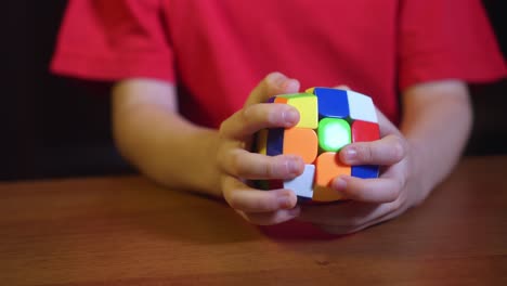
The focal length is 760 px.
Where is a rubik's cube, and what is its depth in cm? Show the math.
Pixel: (321, 139)
Edge pixels: (271, 189), (359, 93)
Apparent span = sqrt((359 - 271)^2 + (189 - 93)^2) = 130 px
True span: about 6.6 cm
Depth = focal length * true span / apparent span = 760 * 6.6 / 130 = 38.6 cm
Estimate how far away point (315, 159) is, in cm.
38.7
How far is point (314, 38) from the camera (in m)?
0.579
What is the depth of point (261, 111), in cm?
38.7
